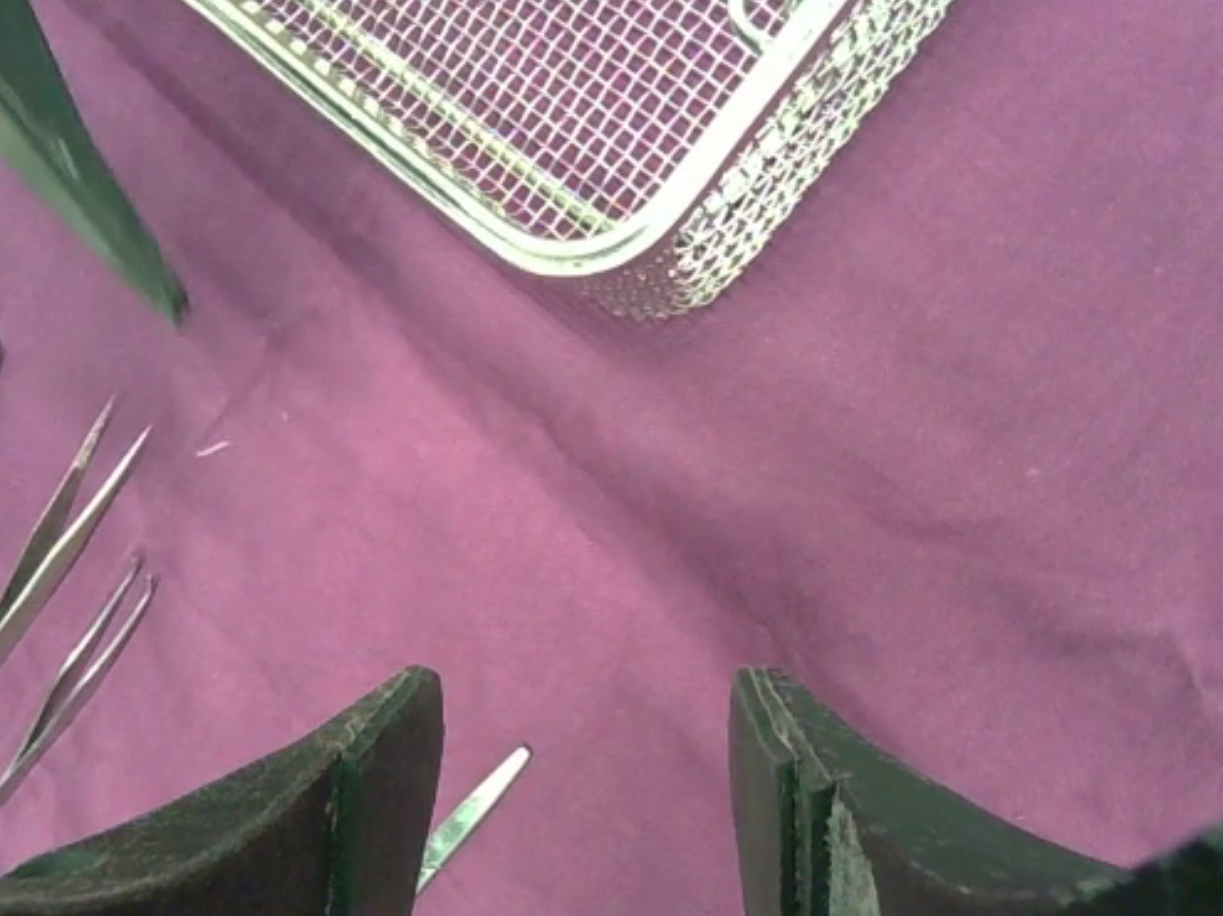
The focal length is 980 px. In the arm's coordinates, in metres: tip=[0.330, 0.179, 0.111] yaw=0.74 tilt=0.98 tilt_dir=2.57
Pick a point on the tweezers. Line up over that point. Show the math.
Tweezers: at (53, 545)
Spot straight below the gripper: (723, 662)
Gap right in the picture ≈ -0.215 m
Gap up in the picture ≈ 0.033 m
Picture right, in the arm's axes = (cos(yaw), sin(yaw)) = (cos(0.74), sin(0.74)) = (0.738, 0.674)
Picture up, in the arm's axes = (-sin(yaw), cos(yaw)) = (-0.674, 0.738)
Move = gap right × picture right + gap up × picture up = -0.215 × (0.738, 0.674) + 0.033 × (-0.674, 0.738) = (-0.181, -0.121) m
Goal = tip + move = (0.330, 0.179) + (-0.181, -0.121) = (0.149, 0.058) m
Length of the move = √((-0.181)² + (-0.121)²) = 0.218 m
Lined up already (within 0.02 m)? 0.218 ≥ 0.02, so no
